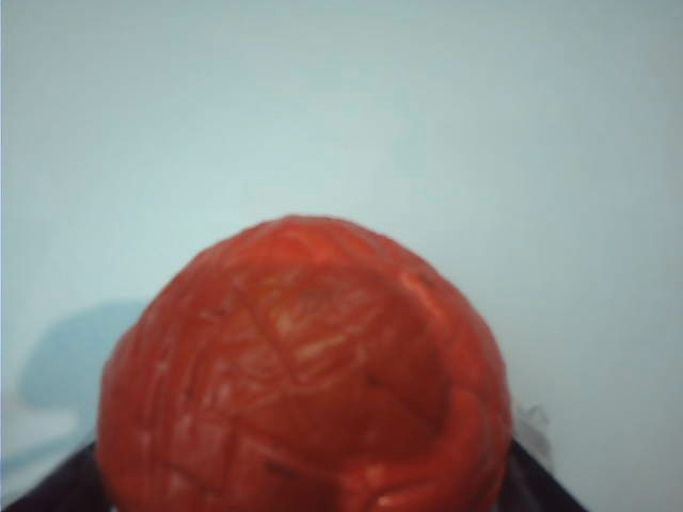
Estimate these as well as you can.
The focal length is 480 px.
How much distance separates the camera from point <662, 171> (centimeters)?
19.5 cm.

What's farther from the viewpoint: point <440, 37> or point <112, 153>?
Point <440, 37>.

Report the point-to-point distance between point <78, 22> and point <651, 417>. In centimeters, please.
23.0 cm.

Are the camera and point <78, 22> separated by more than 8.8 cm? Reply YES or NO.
YES.

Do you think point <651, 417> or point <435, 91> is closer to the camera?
Point <651, 417>.

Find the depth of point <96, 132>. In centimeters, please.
15.4 cm.

